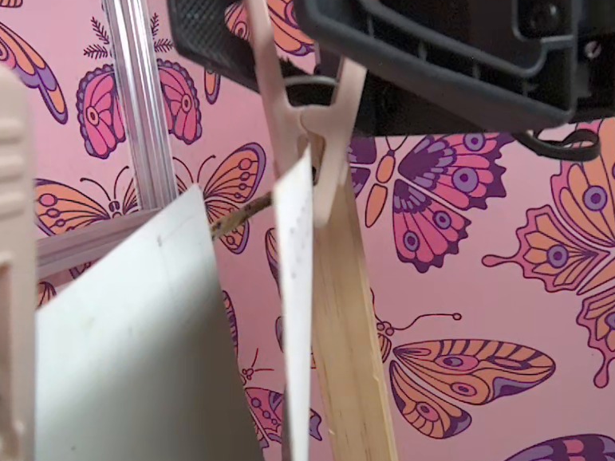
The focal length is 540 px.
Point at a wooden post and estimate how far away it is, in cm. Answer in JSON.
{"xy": [356, 391], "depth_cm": 22.1}
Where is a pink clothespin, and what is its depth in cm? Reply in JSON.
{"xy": [334, 128], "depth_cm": 15.6}
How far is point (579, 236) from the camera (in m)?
0.499
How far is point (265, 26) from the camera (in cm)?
13.7
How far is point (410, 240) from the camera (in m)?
0.562
